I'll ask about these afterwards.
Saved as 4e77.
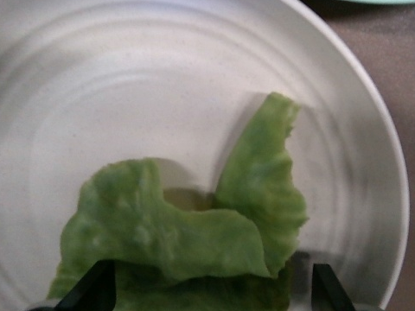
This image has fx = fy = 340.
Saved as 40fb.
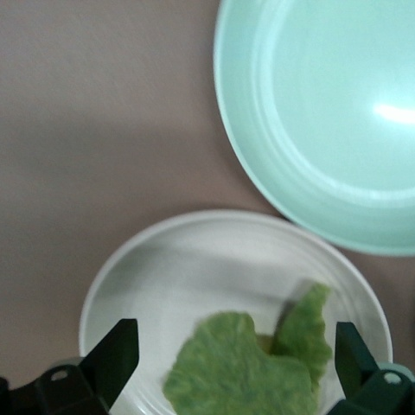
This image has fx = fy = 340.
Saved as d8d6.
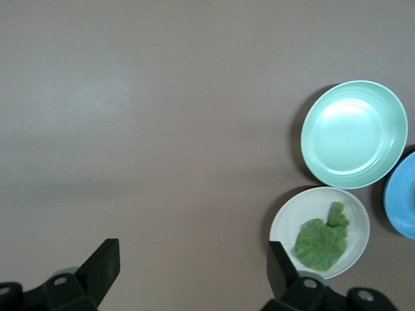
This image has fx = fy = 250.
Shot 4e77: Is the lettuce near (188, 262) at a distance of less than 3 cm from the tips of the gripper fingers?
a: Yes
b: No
b
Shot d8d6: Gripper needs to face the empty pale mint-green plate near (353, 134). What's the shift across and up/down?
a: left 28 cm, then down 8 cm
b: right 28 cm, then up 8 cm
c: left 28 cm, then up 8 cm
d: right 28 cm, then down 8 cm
b
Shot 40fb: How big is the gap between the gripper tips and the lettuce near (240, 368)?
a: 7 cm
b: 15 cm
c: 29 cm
a
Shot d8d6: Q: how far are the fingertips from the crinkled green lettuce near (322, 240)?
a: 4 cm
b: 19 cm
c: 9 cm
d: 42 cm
d
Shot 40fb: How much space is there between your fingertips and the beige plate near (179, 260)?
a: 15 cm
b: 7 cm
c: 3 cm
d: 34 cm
b
